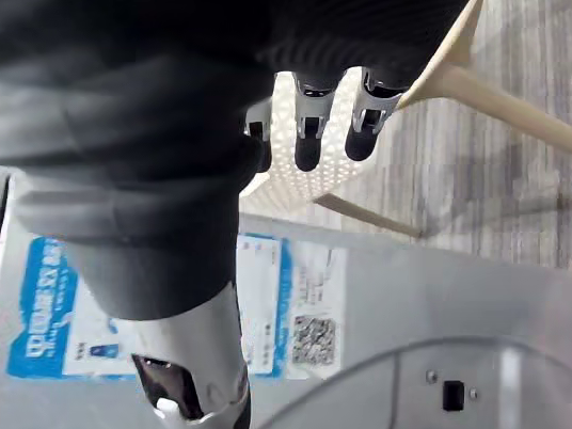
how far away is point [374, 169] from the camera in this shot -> The depth is 101.0 cm.
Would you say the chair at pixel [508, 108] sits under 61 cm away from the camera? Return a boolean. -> True
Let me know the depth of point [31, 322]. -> About 11.5 cm from the camera.
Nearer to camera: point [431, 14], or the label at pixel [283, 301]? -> That's point [431, 14].
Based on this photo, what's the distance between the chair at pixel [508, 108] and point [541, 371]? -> Approximately 26.4 cm.
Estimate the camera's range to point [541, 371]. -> That's 23.2 cm.
